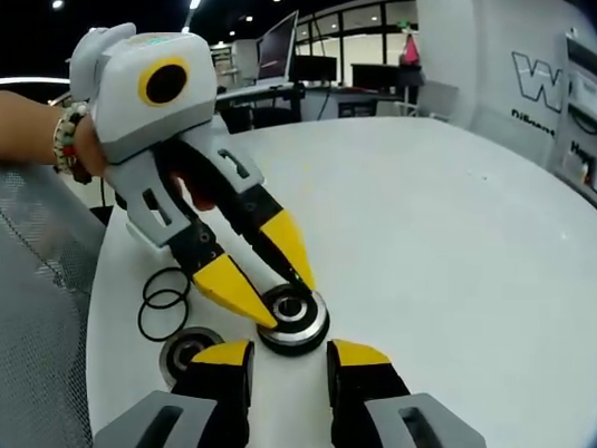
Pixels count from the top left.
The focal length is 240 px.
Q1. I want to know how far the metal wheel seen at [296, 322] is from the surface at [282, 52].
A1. The vector from the metal wheel seen at [296, 322] to the surface at [282, 52] has a length of 27.4 in.

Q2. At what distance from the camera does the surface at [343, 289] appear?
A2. In this image, the depth of the surface at [343, 289] is roughly 6.5 in.

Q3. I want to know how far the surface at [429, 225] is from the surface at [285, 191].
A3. Going straight from the surface at [429, 225] to the surface at [285, 191] covers 6.8 in.

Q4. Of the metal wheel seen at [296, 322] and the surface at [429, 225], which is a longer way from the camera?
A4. When the metal wheel seen at [296, 322] and the surface at [429, 225] are compared by camera distance, the farther is the surface at [429, 225].

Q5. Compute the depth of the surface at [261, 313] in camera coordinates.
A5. The range from the camera to the surface at [261, 313] is 4.4 in.

